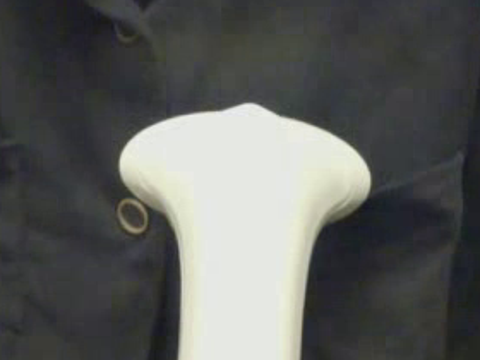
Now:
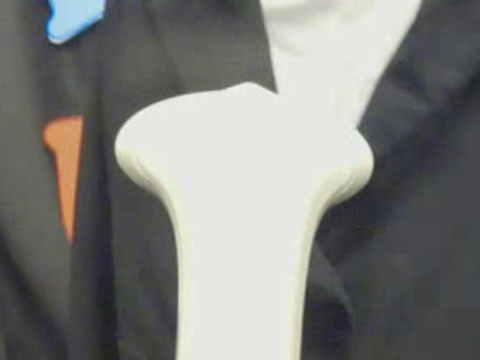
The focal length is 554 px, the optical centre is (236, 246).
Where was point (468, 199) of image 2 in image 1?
out of view
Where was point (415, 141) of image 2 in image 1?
out of view
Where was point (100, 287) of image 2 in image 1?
out of view
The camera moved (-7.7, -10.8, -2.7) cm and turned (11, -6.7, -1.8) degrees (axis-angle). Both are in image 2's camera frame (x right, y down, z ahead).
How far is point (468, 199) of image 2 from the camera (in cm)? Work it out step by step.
Match in image 1: out of view, so can't triangulate
Estimated depth ≈ 29.4 cm
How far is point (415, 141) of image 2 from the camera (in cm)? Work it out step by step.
Match in image 1: out of view, so can't triangulate
Estimated depth ≈ 29.3 cm
